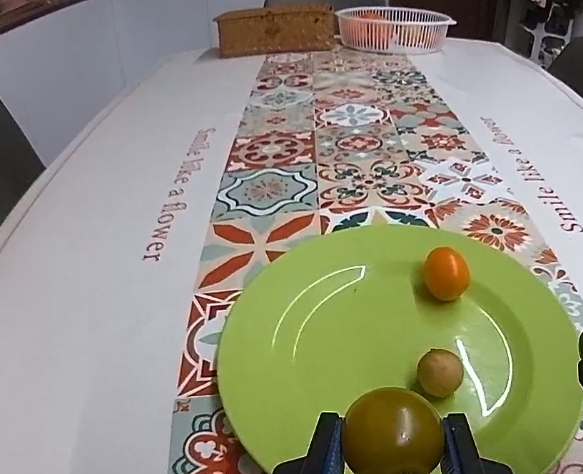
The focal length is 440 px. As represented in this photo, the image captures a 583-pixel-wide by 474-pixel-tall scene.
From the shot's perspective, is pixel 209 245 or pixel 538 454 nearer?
pixel 538 454

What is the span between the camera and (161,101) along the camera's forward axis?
0.722 m

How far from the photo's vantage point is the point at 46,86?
1.219 m

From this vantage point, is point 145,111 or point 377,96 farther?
point 145,111

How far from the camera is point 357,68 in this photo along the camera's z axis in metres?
0.770

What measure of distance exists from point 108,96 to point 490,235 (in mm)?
1750

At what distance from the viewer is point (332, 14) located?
0.885 metres

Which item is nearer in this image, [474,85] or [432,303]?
[432,303]

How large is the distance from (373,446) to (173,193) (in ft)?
1.292

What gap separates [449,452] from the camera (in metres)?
0.089

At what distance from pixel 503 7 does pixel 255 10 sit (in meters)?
1.632

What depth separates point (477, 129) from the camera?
520 millimetres

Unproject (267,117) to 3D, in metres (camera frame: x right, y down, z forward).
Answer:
(-0.037, -0.163, 0.587)

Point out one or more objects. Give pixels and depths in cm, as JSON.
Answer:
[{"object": "green plate", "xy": [326, 344], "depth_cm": 26.1}, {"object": "white basket", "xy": [394, 28], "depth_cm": 82.5}, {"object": "long white table", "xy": [41, 344], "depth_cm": 30.0}, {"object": "green tomato", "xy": [394, 437], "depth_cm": 9.5}, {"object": "woven box", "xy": [276, 33], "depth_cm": 89.3}, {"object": "pale round fruit", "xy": [438, 372], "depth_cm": 21.1}]

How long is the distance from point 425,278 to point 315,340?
83 millimetres

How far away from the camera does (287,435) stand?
206mm

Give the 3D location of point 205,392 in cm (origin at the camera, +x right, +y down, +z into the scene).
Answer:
(-5.5, 9.1, 25.0)

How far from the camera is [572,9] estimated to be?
5.097ft
